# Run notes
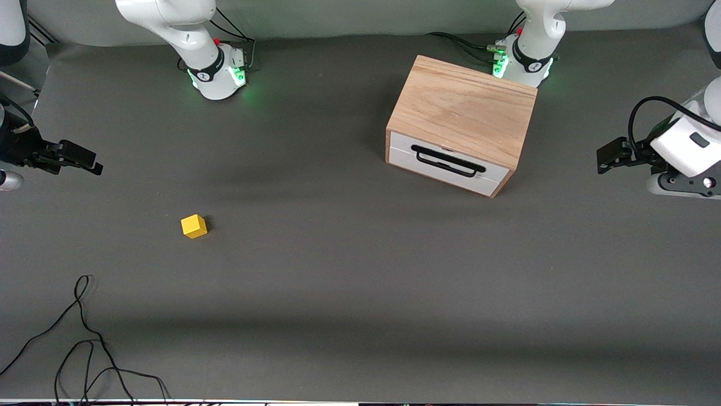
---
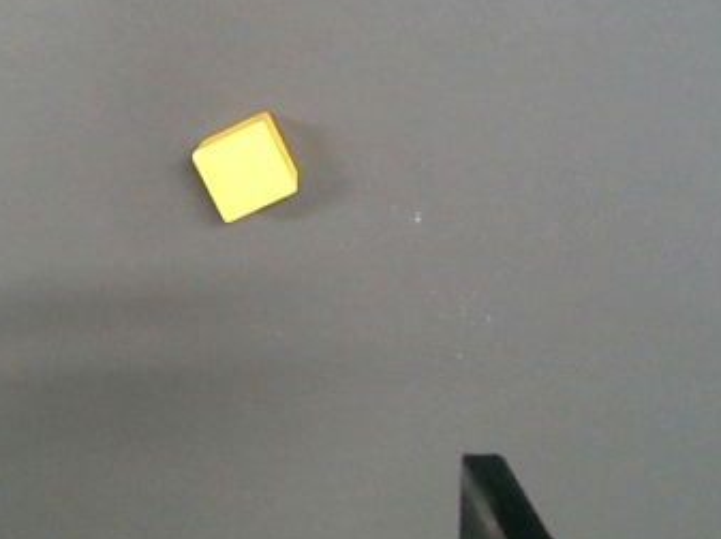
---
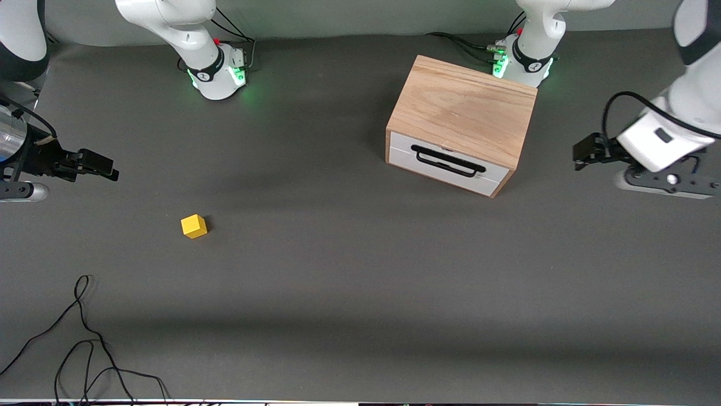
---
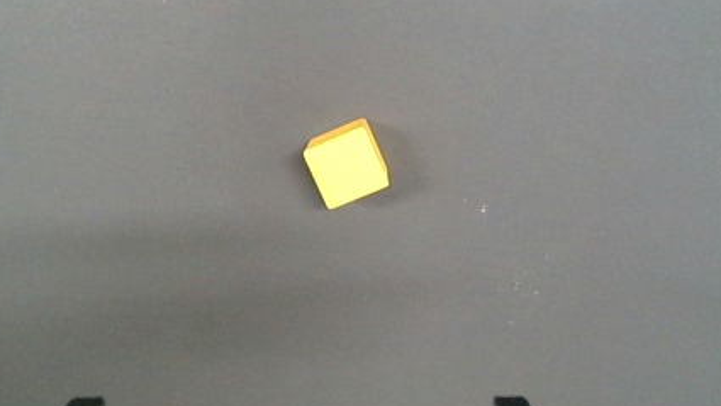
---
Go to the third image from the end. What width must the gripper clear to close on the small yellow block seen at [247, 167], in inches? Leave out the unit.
2.2

